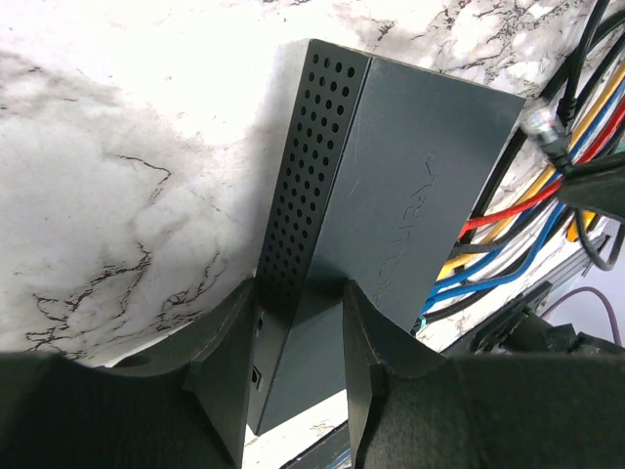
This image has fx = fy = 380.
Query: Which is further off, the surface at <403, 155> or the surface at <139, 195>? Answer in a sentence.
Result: Comparing the surface at <139, 195> and the surface at <403, 155>, the more distant object is the surface at <403, 155>.
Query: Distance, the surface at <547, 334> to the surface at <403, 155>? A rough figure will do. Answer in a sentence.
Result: The surface at <403, 155> lies at a distance from the surface at <547, 334> of about 47 cm.
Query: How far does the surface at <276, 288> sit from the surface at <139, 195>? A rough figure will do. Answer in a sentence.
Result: The estimated distance from the surface at <276, 288> to the surface at <139, 195> is 6 cm.
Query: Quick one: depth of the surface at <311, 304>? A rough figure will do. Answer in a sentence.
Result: The distance between the camera and the surface at <311, 304> comes out to 14 cm.
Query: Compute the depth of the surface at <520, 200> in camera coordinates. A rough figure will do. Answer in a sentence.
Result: In camera coordinates, the surface at <520, 200> has a depth of 29 cm.
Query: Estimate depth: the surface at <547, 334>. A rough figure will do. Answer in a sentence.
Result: Along the camera's viewing axis, the surface at <547, 334> is 48 cm out.
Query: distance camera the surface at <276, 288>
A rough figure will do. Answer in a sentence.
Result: The distance between the camera and the surface at <276, 288> comes out to 14 cm.
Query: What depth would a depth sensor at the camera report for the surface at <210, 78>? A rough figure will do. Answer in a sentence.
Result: The surface at <210, 78> appears at a camera distance of 10 cm.
